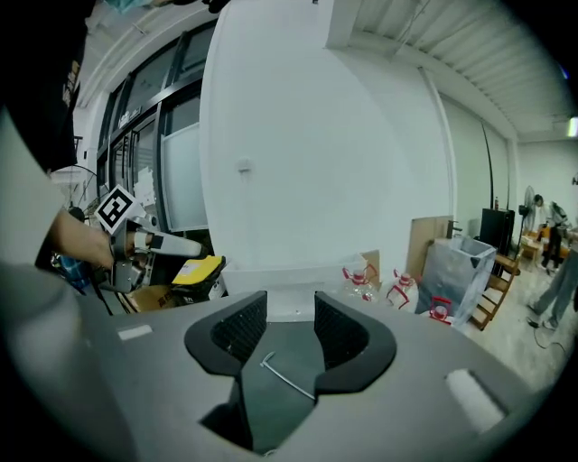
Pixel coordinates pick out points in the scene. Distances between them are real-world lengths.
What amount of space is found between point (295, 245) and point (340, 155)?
2.420ft

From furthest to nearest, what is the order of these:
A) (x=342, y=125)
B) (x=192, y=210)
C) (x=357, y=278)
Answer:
(x=192, y=210) → (x=342, y=125) → (x=357, y=278)

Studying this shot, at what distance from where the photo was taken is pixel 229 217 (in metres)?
1.01

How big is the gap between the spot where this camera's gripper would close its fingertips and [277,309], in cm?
103.2

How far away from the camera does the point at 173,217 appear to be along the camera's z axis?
1.39 m

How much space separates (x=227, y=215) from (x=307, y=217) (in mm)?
616

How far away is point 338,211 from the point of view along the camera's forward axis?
0.96 m

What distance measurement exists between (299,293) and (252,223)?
2.025 feet

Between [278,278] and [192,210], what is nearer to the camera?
[278,278]

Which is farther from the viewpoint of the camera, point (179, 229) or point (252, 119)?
point (179, 229)

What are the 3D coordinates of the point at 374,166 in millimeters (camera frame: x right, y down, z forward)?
(623, -459, 871)

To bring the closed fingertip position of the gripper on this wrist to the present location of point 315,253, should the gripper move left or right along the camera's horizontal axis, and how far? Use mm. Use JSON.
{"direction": "right", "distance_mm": 203}

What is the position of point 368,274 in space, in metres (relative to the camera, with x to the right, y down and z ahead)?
(0.495, 0.291, 0.769)

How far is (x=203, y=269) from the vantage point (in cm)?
85.2

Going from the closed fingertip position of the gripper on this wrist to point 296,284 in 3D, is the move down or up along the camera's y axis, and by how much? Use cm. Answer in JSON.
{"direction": "down", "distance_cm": 32.3}

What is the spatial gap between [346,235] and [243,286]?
2.762 ft

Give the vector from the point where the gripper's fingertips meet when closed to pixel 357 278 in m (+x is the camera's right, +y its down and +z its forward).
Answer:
(0.368, 0.216, 0.565)

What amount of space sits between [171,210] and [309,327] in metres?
1.94

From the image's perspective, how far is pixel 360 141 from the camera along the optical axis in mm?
840

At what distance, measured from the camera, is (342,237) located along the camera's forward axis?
3.254 feet

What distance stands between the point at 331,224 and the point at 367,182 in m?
0.41

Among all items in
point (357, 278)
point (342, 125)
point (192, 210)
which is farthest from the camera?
point (192, 210)

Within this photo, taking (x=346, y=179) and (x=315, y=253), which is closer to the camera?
(x=346, y=179)

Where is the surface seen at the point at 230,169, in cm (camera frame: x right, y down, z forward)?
(-44.5, -44.6, 93.9)

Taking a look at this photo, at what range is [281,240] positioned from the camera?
3.358ft

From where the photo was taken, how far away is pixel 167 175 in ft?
4.20

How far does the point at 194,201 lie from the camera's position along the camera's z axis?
1329mm
